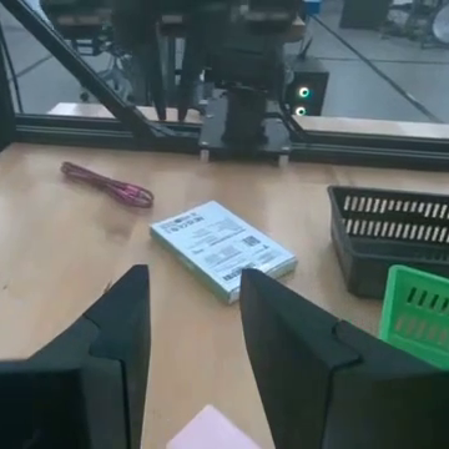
fingertips to the cube located at 208,429 along approach axis ... 7.3 cm
Vertical end effector aim correction toward the cube located at 208,429 (wrist cam) ... down
